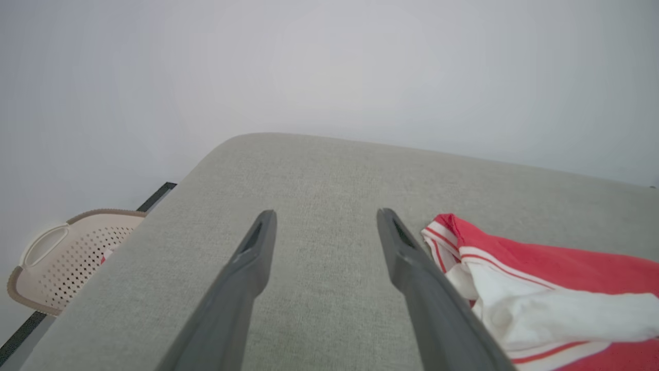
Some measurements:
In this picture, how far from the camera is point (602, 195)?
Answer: 30.7 centimeters
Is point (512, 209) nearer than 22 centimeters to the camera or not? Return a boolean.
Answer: false
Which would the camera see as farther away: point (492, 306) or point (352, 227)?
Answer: point (352, 227)
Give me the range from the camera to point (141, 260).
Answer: 24.1 centimeters
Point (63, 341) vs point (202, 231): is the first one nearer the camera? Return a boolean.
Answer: true
